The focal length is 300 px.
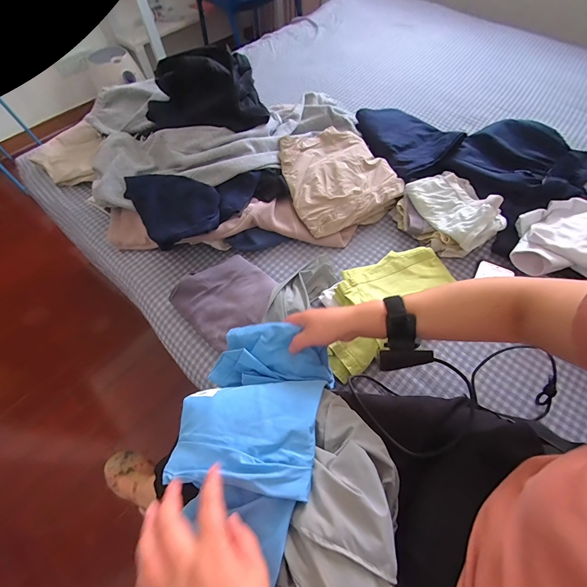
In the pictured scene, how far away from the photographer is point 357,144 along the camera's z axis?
793 millimetres

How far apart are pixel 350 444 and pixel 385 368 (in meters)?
0.115

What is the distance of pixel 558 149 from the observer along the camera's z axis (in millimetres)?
658

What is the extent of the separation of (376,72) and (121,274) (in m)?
1.255

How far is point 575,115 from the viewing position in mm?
768

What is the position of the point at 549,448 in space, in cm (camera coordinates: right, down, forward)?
(30.3, 18.4, 35.5)

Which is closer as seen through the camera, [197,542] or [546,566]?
[546,566]

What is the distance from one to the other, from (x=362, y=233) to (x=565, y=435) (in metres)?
0.538

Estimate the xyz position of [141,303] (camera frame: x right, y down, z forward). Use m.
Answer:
(-0.350, 0.022, 0.691)

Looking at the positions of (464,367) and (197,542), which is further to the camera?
(464,367)

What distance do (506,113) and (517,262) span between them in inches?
22.51

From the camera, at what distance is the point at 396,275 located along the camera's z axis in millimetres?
649

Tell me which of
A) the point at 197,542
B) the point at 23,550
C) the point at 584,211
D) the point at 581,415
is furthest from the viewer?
the point at 23,550

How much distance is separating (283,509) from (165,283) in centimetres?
53.9

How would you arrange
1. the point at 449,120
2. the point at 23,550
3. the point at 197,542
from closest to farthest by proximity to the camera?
the point at 197,542, the point at 449,120, the point at 23,550

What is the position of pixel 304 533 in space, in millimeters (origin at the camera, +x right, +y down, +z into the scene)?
(11, 238, 297)

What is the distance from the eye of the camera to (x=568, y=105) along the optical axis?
0.777 m

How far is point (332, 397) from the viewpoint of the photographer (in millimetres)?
412

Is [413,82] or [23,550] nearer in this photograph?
[413,82]

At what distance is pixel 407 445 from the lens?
371 mm

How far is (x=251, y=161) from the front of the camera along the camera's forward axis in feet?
2.281

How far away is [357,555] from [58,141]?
3.900ft

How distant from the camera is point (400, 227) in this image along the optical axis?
28.93 inches
